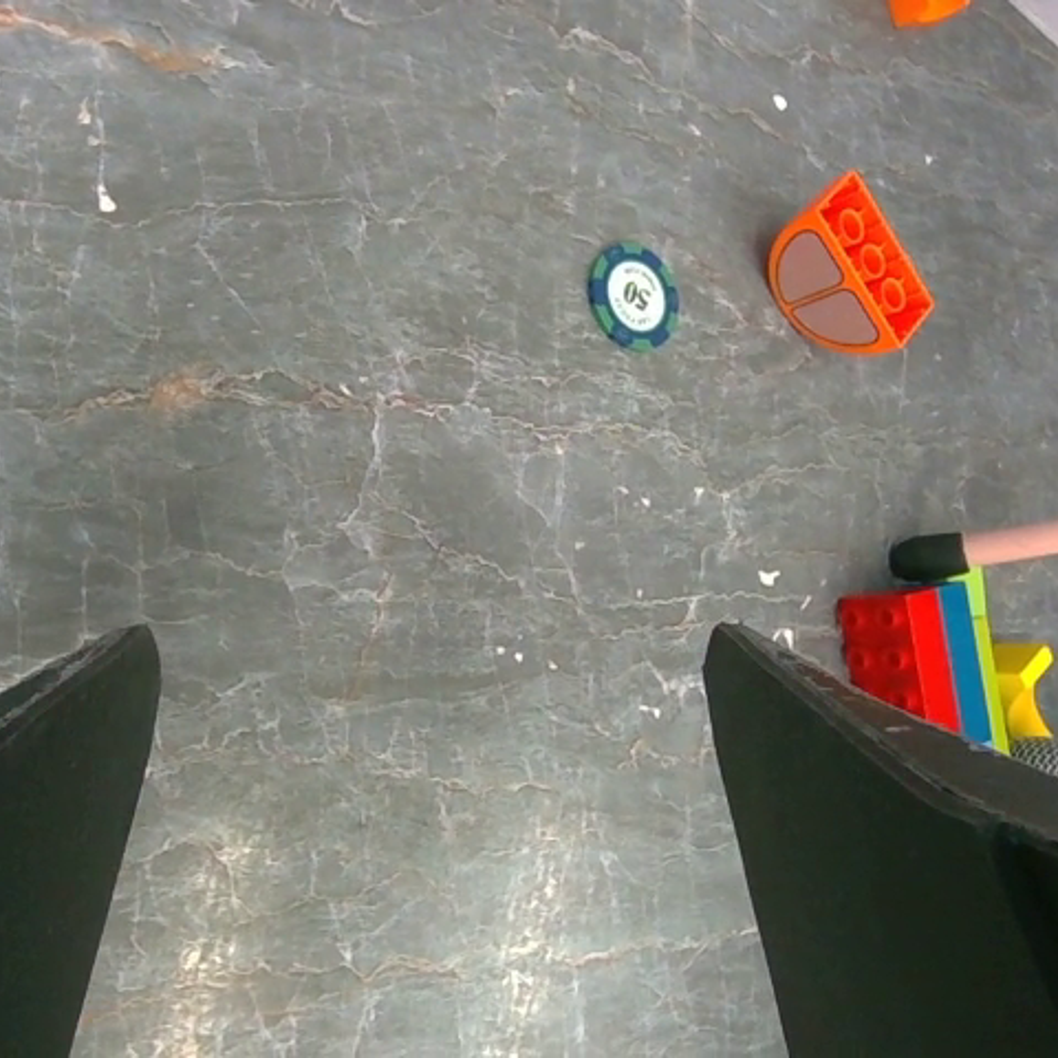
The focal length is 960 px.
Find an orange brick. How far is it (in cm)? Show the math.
Pixel: (849, 265)
Edges: (802, 211), (885, 352)
Span in pixels = sqrt((885 - 802)**2 + (352 - 211)**2) = 164 px
Actual span ~ 6.3 cm
Distance from the camera = focal length * actual span / span in pixels = 960 * 6.3 / 164 = 36.9 cm
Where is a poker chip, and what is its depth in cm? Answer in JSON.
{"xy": [633, 294], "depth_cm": 34.8}
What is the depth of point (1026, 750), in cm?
38.9
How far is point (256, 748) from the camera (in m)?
0.27
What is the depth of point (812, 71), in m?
0.41
